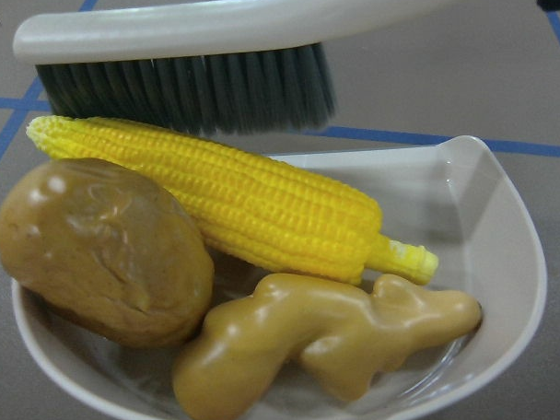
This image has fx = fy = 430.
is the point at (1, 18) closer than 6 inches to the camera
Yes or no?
no
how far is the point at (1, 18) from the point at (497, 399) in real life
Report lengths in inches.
The distance from the point at (497, 399) to the point at (1, 18) is 16.9 inches.
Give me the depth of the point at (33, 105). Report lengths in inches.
The point at (33, 105) appears at a camera distance of 11.4 inches.
